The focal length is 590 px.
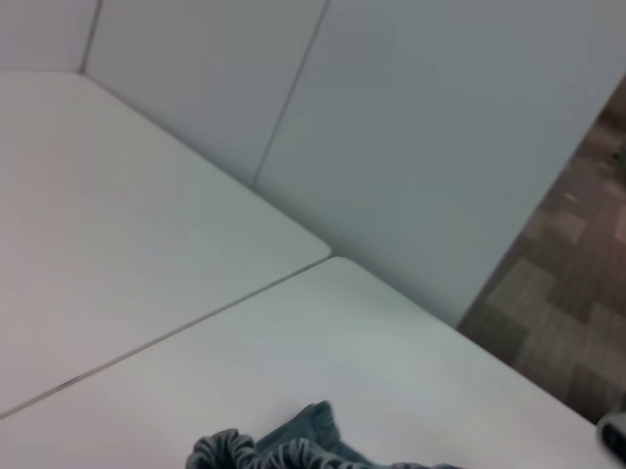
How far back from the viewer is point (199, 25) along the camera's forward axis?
0.919 meters

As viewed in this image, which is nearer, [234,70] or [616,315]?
[234,70]

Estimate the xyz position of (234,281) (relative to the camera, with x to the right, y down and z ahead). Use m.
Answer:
(-0.085, 0.053, 0.698)

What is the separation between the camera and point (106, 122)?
0.941 metres

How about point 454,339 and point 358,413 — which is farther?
point 454,339

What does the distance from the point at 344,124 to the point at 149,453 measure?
0.539 metres

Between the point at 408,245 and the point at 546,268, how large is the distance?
2707 mm

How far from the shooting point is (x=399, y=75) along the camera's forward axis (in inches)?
31.11

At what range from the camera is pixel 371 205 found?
0.859 meters

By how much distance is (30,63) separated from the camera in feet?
3.202

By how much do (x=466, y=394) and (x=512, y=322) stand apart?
2007 mm

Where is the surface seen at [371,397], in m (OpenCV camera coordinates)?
(0.067, 0.166, 0.617)

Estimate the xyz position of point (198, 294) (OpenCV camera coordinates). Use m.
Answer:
(-0.118, 0.063, 0.648)

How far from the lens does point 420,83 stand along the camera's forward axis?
30.68 inches

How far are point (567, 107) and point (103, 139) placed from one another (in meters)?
0.632

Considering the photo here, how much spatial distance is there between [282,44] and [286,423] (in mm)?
554

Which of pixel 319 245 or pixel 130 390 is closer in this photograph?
pixel 130 390

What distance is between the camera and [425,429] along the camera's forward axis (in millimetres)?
608

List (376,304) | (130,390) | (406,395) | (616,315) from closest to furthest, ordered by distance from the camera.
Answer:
1. (130,390)
2. (406,395)
3. (376,304)
4. (616,315)

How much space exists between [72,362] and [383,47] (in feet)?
1.793

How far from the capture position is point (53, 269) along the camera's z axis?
59.1 cm

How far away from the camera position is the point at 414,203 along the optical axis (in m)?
0.827

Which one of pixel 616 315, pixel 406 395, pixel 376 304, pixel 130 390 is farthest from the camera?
pixel 616 315
